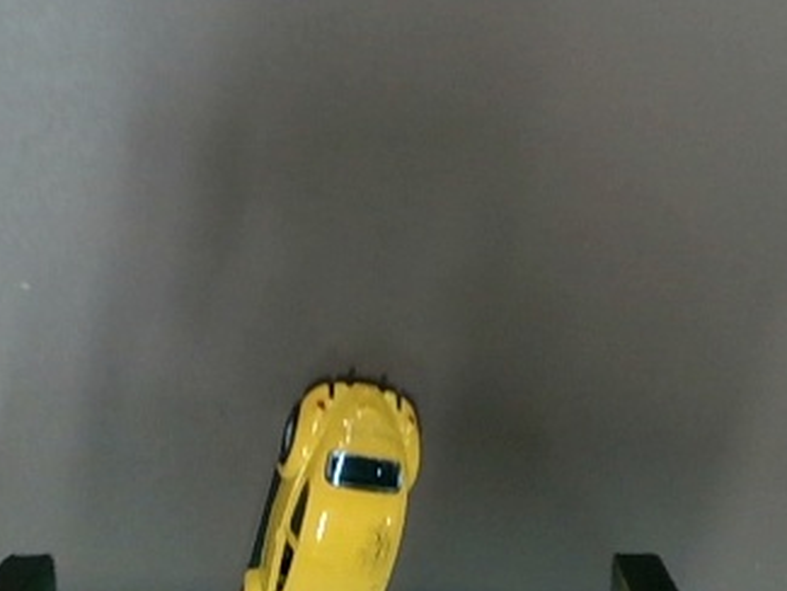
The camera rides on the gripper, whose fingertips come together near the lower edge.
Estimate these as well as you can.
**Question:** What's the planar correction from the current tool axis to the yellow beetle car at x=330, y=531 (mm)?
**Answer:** left 11 mm, then down 51 mm

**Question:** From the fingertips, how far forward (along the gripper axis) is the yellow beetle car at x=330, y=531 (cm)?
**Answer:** 13.3 cm

